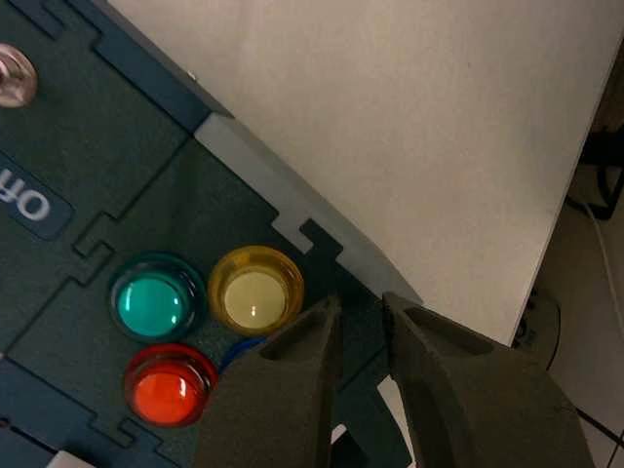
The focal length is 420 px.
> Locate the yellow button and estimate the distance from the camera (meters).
(x=254, y=301), 0.14 m
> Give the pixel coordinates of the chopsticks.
I don't see the chopsticks anywhere in the frame.
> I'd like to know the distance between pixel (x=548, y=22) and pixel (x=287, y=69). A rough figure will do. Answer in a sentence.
The actual distance between pixel (x=548, y=22) and pixel (x=287, y=69) is close to 0.14 m.
